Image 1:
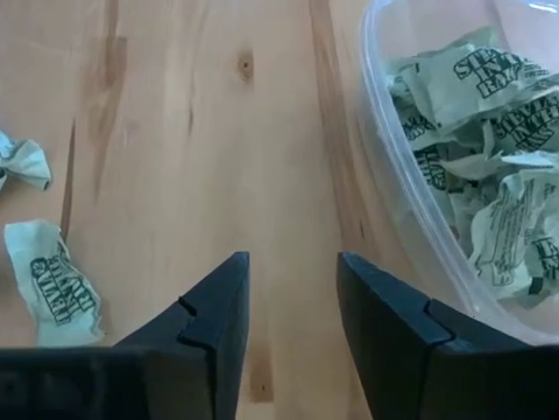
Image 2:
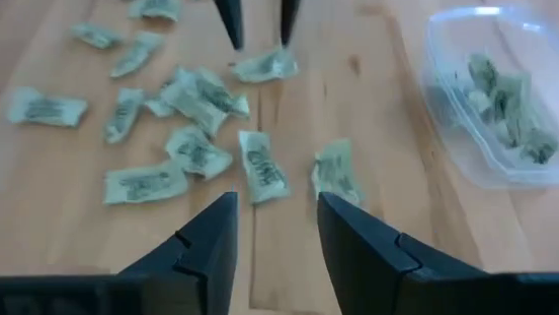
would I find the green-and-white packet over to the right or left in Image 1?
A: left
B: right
A
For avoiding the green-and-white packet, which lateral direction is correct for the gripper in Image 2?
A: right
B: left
A
